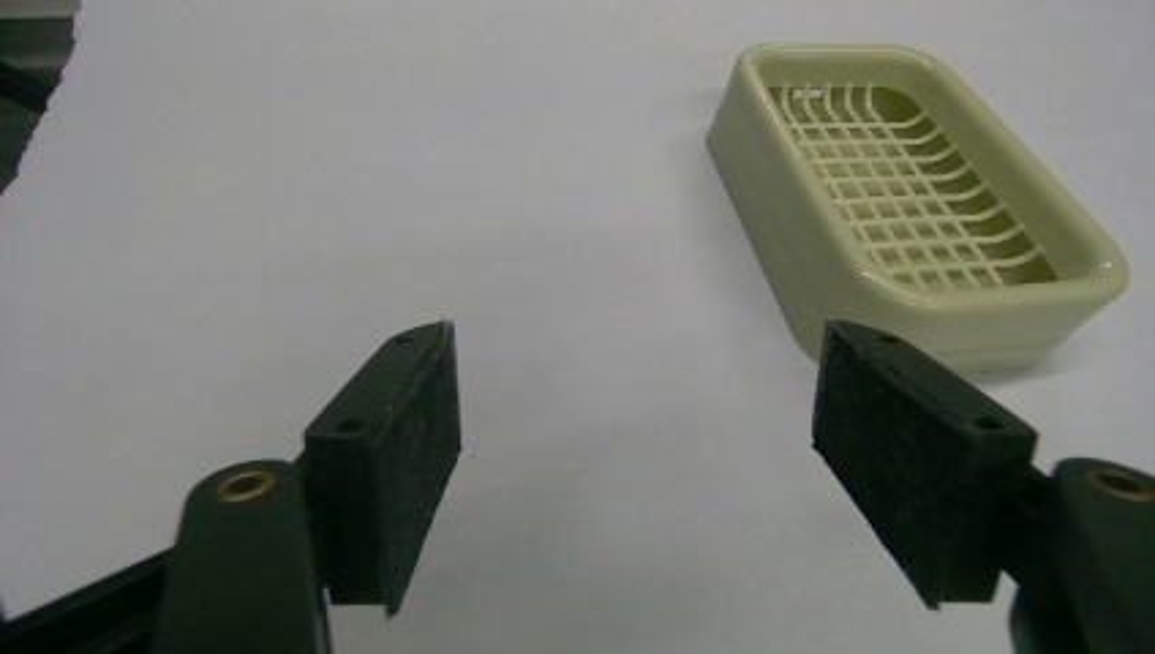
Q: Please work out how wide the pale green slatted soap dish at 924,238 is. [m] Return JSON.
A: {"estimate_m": 0.128}
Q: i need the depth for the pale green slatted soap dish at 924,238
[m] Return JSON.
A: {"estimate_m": 0.189}
